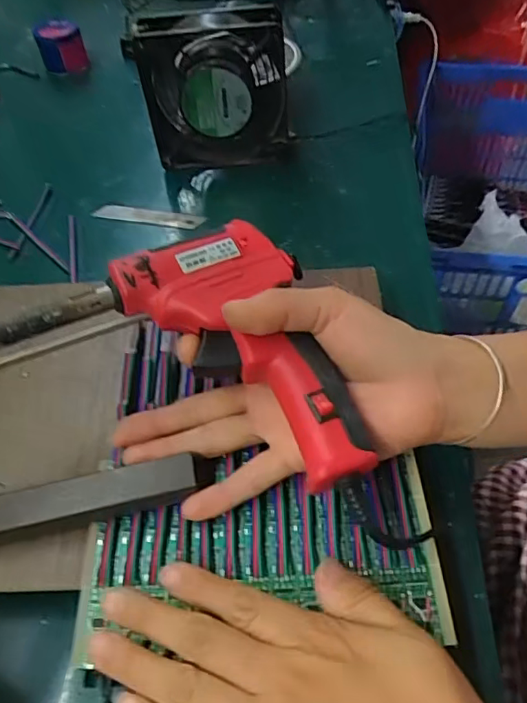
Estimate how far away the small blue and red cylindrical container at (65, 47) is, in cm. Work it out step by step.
Opposite edges: (52, 20), (70, 74)
True span ≈ 6.7 cm
Span in pixels = √((70 − 52)² + (74 − 20)²) = 57 px
Focal length ≈ 550 px
Depth = focal length × true span / span in pixels = 550 × 6.7 / 57 = 64.6 cm
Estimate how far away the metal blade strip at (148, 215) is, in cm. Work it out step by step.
Opposite edges: (96, 210), (201, 224)
True span ≈ 9.3 cm
Span in pixels = √((201 − 96)² + (224 − 210)²) = 106 px
Depth = focal length × true span / span in pixels = 550 × 9.3 / 106 = 48.3 cm
